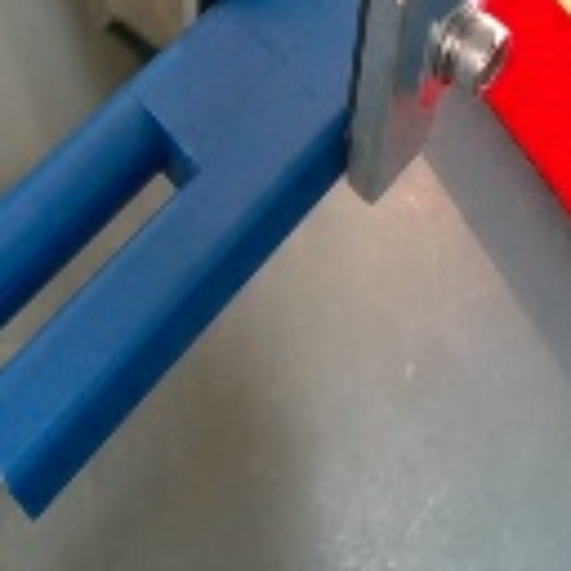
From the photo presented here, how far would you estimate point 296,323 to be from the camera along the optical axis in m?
0.23

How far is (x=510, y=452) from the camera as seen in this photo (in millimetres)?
217

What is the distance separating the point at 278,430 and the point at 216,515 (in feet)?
0.09

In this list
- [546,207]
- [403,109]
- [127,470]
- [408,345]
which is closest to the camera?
[403,109]

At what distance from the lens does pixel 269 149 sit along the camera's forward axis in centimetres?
13.6

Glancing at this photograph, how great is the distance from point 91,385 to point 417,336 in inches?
5.33

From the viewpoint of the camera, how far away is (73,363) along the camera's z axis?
0.12 meters

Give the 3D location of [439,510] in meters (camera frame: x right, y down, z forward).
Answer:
(0.044, 0.048, 0.208)

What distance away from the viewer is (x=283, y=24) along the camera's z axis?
14.8 cm

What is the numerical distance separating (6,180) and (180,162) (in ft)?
0.40

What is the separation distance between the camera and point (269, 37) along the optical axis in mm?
147

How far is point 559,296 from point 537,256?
0.01 metres

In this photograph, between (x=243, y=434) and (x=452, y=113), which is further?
(x=452, y=113)

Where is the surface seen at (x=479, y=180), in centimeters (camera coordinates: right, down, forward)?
(7.1, -2.9, 26.0)

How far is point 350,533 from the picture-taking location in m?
0.20

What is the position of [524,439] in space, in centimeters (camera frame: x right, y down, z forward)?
(7.3, 3.5, 21.9)

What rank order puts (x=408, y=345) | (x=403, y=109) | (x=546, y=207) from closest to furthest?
(x=403, y=109)
(x=408, y=345)
(x=546, y=207)

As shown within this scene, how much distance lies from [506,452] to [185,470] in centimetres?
9.6

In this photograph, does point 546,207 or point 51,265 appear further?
point 546,207

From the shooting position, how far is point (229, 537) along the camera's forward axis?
20.0 cm

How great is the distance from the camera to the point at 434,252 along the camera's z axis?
0.805ft

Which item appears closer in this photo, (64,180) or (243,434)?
(64,180)

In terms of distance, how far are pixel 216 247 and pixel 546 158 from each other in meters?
0.17
